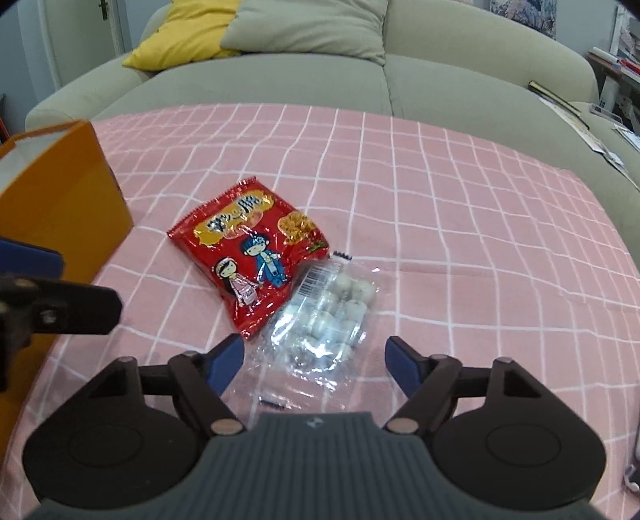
Input: Say the depth of the grey-green sofa at x=360, y=76. In inches, please.
Output: about 20.7 inches
Input: Which is nearer to the camera, would you say: the yellow cushion at x=192, y=31 or the pink checked cloth at x=459, y=223?
Output: the pink checked cloth
Input: what is distance of the red snack bag at x=250, y=256 to the camera
In inches, please.
Output: about 7.3 inches
Input: What's the z-distance of the spot at x=345, y=27 from the camera? In inches, please.
Output: about 23.4 inches
Input: Estimate the camera's range to the spot at x=296, y=61. In inches, please.
Output: about 22.4 inches
Input: Camera-to-spot at x=442, y=336 range? In inches, please.
Output: about 6.9 inches
